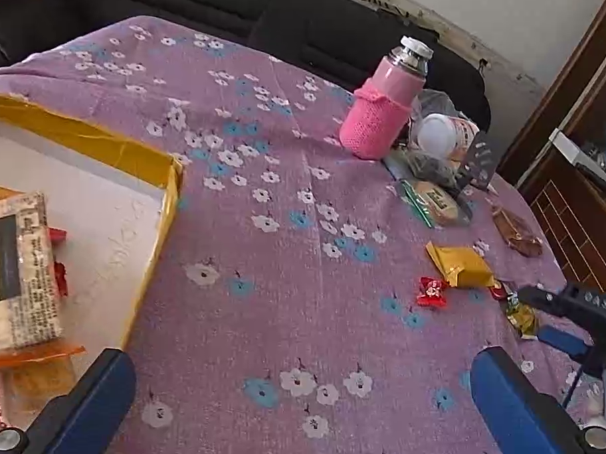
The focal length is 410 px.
In the real scene, the yellow-rimmed box near (109, 189) and the pink-sleeved bottle near (379, 114) are separated by 37.0 cm, point to point.
Comparing the pink-sleeved bottle with the small candy near (430, 288), the object at greater depth is the pink-sleeved bottle.
The pink-sleeved bottle has a width of 7.5 cm.
